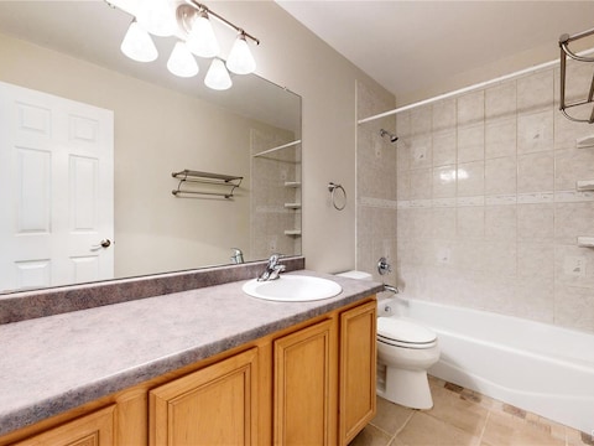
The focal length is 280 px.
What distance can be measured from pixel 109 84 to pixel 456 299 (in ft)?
9.50

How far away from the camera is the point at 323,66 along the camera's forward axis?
6.72 ft

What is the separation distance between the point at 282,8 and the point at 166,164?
4.19ft

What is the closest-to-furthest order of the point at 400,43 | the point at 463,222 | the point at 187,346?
the point at 187,346 < the point at 400,43 < the point at 463,222

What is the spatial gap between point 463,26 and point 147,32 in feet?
6.55

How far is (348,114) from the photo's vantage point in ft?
7.49

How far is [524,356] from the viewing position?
1.81 metres

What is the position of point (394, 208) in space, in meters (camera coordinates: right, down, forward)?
(0.96, -0.14, 2.92)

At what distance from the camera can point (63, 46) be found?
3.09ft

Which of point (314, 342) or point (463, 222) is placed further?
point (463, 222)

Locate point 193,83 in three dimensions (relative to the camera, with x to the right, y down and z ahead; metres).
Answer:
(-0.50, -0.67, 1.33)

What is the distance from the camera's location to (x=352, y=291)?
125 cm

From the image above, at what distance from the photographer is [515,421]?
66.7 inches

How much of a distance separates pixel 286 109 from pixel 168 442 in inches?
66.0

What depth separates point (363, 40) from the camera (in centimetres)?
206

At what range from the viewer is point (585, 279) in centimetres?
211

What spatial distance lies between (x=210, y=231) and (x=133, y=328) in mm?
673

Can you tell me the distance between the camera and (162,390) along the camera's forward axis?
0.62m

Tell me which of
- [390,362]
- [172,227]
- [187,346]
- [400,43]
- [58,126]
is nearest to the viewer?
[187,346]

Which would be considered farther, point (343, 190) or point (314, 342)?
point (343, 190)

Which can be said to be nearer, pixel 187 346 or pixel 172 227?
pixel 187 346

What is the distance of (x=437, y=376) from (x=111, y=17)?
2.78m

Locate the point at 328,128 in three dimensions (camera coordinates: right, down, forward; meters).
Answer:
(0.22, -0.69, 2.08)
